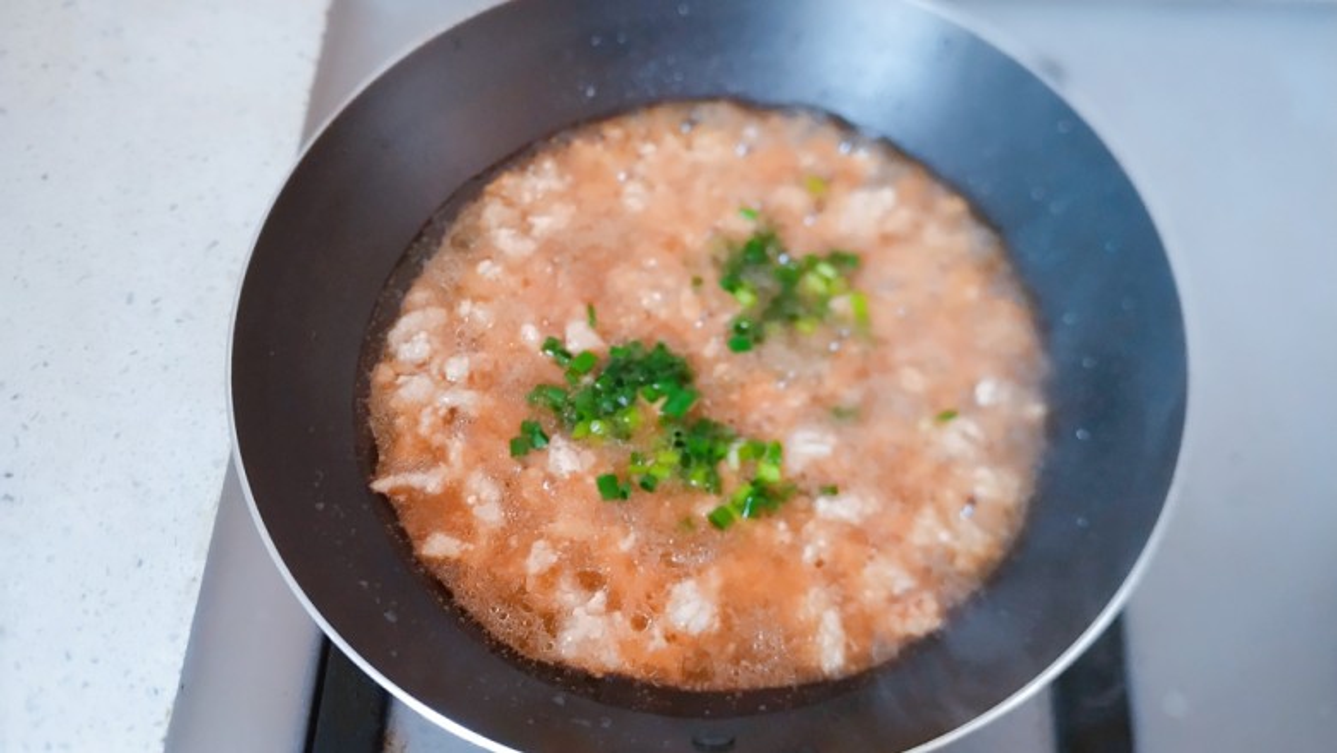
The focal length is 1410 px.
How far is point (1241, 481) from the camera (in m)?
0.452
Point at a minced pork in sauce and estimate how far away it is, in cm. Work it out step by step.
Pixel: (803, 381)
Edges: (376, 417), (1039, 386)
Apparent size = sqrt((1039 - 376)**2 + (417 - 386)**2) = 664 px
Actual size ~ 21.0 cm
Distance from the camera = focal length * actual size / apparent size = 1410 * 21.0 / 664 = 44.6 cm
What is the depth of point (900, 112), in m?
0.483
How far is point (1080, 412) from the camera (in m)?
0.444
